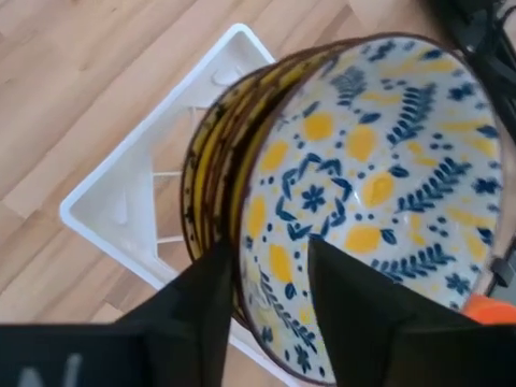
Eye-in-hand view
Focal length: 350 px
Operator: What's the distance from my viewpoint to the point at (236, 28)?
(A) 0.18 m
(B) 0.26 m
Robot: (A)
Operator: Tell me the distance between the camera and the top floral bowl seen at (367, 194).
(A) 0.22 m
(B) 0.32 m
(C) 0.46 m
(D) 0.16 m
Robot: (D)
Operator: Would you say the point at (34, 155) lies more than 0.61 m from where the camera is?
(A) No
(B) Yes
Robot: (A)
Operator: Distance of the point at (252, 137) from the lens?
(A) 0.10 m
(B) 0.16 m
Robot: (A)
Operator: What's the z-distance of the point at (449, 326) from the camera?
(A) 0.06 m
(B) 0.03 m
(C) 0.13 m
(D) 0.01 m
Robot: (A)
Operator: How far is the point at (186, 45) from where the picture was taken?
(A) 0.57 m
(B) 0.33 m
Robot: (B)
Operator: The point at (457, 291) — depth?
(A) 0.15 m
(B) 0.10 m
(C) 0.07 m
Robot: (A)
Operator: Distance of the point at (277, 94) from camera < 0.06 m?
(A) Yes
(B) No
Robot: (B)
